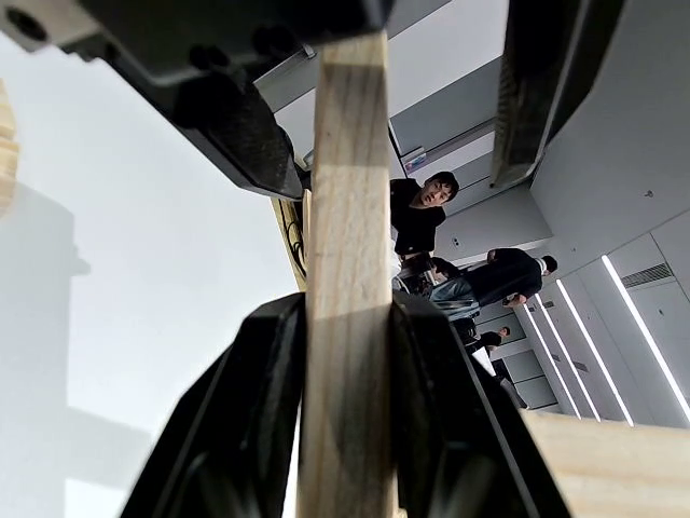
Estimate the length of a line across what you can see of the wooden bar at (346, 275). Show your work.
Physical size ≈ 2.2 cm
Edge pixels: (308, 275), (388, 275)
Apparent size = 388 - 308 = 80 px
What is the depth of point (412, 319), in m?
0.074
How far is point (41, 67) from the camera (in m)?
0.208
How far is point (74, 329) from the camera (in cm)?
16.8
